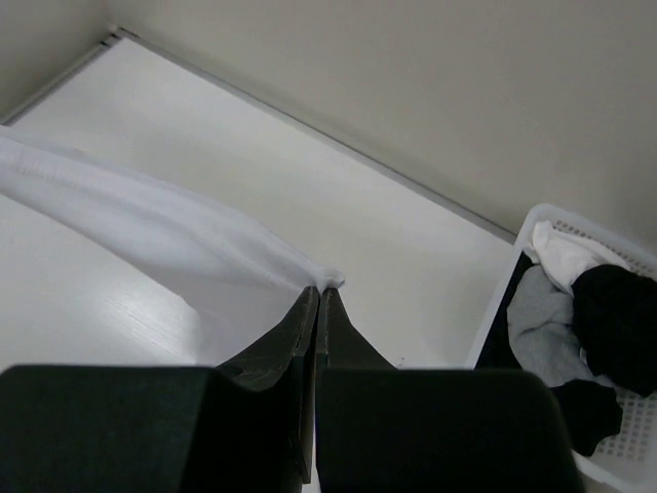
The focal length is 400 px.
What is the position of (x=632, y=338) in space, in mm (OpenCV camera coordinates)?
(383, 123, 516)

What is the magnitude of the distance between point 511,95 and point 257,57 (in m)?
0.446

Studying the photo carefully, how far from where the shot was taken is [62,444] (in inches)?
1.18

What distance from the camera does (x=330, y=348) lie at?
8.7cm

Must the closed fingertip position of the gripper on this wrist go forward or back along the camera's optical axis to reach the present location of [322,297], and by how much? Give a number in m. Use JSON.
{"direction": "back", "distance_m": 0.019}

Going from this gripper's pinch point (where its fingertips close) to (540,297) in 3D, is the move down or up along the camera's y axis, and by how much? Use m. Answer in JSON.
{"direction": "down", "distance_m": 0.058}

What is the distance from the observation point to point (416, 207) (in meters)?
0.742

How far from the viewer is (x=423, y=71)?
57.0cm

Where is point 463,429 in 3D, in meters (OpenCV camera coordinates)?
(0.010, 0.014, 0.030)

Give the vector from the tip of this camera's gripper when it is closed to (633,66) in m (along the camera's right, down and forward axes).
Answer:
(0.325, -0.210, 0.279)

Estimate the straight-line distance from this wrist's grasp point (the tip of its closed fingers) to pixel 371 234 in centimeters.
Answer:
56.4

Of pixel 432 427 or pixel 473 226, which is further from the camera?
pixel 473 226

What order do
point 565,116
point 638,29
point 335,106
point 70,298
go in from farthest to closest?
1. point 335,106
2. point 70,298
3. point 565,116
4. point 638,29

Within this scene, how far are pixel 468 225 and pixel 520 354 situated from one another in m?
0.257

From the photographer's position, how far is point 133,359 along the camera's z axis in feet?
1.903

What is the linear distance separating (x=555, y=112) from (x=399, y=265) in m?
0.322

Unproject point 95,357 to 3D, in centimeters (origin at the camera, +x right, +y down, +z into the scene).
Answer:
(-34.9, 16.5, 57.6)

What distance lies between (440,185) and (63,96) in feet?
2.430

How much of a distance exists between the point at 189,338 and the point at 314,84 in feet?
1.542

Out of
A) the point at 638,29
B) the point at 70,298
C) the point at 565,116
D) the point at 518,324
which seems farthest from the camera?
the point at 70,298

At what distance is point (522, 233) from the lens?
623mm

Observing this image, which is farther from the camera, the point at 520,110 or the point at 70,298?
the point at 70,298

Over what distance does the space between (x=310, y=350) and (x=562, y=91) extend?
1.750ft

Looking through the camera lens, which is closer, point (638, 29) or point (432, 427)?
point (432, 427)

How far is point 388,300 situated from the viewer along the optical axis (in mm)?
661

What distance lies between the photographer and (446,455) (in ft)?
0.096

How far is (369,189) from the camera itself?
748 millimetres
